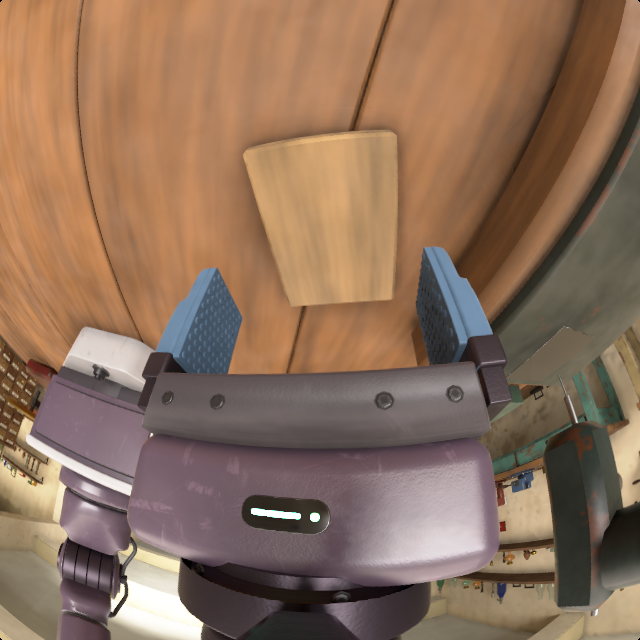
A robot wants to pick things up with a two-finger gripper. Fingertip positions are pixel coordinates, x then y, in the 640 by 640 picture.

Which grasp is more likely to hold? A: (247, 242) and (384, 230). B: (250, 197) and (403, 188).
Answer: B

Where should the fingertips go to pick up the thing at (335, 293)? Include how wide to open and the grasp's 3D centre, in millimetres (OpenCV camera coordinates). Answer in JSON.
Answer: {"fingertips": [[263, 236], [403, 222]], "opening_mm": 90, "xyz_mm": [8, -58, 163]}

